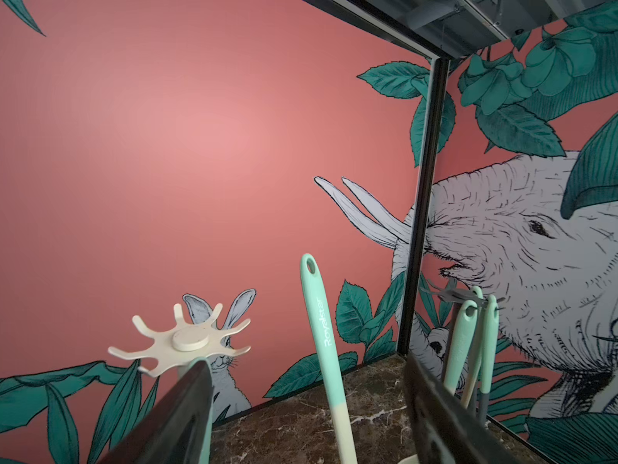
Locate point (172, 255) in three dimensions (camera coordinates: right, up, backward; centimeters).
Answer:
(-27.8, -4.3, -52.6)

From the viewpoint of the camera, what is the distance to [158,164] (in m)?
0.487

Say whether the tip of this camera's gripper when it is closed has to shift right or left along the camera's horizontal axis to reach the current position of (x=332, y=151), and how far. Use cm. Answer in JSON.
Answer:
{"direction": "right", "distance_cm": 6.6}

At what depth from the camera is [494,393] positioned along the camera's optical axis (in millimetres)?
757

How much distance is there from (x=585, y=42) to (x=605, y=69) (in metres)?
0.075

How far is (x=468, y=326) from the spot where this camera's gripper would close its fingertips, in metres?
0.301

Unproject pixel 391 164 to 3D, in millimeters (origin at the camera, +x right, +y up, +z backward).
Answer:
(264, 205, -833)

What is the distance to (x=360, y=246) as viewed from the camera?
824 mm

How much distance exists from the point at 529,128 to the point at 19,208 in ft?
3.519

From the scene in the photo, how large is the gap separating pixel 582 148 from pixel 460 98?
1.111ft

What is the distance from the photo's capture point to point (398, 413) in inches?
26.93

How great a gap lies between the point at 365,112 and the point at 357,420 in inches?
30.18

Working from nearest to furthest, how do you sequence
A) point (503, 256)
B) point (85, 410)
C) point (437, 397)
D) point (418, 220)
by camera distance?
point (437, 397)
point (85, 410)
point (503, 256)
point (418, 220)

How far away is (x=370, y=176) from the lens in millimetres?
799

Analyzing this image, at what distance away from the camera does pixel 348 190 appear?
76.4 cm

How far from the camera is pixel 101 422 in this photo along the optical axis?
19.69 inches

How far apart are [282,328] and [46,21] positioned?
0.710m

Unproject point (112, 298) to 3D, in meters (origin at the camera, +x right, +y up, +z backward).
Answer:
(-0.365, -0.115, -0.479)

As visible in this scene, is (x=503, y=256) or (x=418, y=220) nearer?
(x=503, y=256)

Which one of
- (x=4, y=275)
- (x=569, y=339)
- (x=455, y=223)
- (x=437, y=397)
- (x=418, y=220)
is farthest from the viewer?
(x=418, y=220)

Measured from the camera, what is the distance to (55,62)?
0.387 metres

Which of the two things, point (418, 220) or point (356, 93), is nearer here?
point (356, 93)

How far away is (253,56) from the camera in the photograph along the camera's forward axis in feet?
1.822

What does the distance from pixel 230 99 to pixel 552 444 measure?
3.521 ft

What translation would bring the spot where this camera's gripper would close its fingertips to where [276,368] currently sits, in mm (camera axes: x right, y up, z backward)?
(-88, -296, -616)

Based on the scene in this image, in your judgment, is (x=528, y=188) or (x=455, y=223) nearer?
(x=528, y=188)

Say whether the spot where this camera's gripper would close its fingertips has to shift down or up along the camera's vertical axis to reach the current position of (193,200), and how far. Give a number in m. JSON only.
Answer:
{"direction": "up", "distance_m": 0.110}
